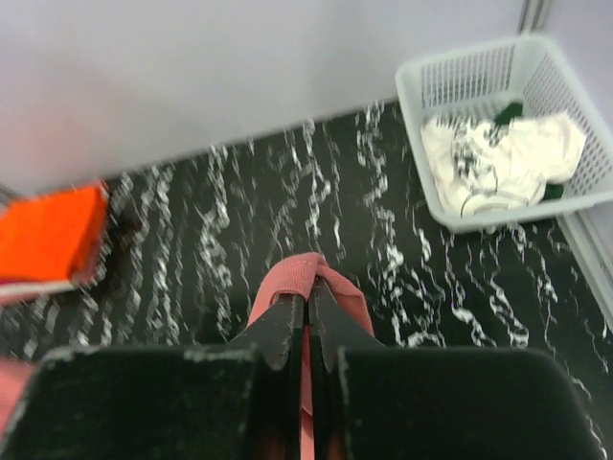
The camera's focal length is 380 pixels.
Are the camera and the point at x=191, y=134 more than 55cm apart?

Yep.

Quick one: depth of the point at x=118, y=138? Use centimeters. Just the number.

80.5

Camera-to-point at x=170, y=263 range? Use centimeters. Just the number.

74.0

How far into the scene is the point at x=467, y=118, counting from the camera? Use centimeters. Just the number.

69.4

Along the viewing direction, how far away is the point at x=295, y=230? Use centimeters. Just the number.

69.9

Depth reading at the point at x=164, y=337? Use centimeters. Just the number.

66.8

